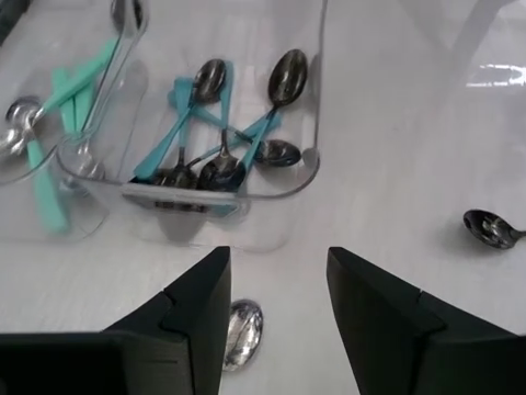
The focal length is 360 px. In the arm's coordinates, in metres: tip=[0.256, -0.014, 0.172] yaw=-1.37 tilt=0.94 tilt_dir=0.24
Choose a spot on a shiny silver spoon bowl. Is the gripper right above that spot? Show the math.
Shiny silver spoon bowl: pixel (241, 331)
Where the gripper would land: (274, 359)
Error right in the image ≈ -0.023 m
Error up in the image ≈ 0.018 m
Image right, in the arm's axes = (cos(yaw), sin(yaw)) = (cos(-1.37), sin(-1.37)) = (0.199, -0.980)
Image up, in the arm's axes = (-sin(yaw), cos(yaw)) = (0.980, 0.199)
Move = error right × image right + error up × image up = -0.023 × (0.199, -0.980) + 0.018 × (0.980, 0.199) = (0.013, 0.026) m
Goal = tip + move = (0.256, -0.014) + (0.013, 0.026) = (0.269, 0.012) m
Distance to move = √(0.013² + 0.026²) = 0.029 m
Lined up (within 0.02 m)? 0.029 ≥ 0.02, so no
